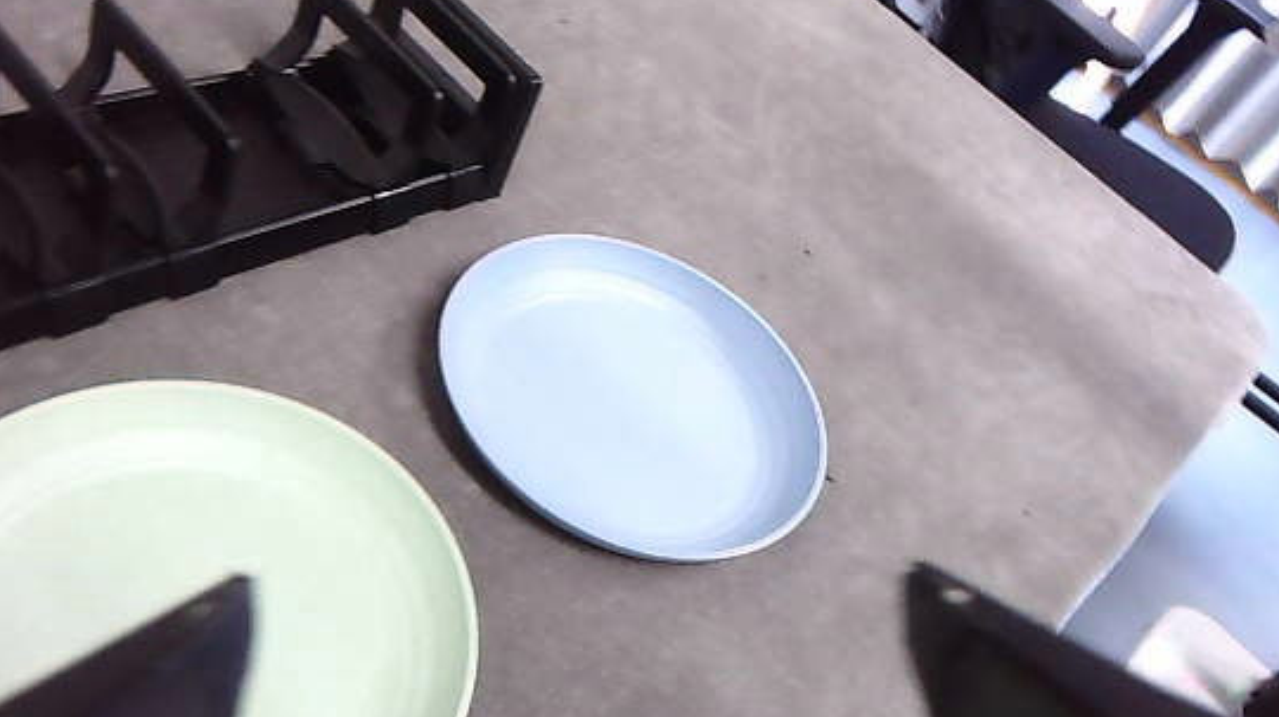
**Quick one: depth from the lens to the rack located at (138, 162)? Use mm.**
486 mm.

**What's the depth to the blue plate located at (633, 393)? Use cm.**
54 cm.

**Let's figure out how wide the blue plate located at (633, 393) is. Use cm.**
20 cm.

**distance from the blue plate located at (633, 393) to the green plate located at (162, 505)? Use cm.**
23 cm.

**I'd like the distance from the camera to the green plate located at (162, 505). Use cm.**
41 cm.

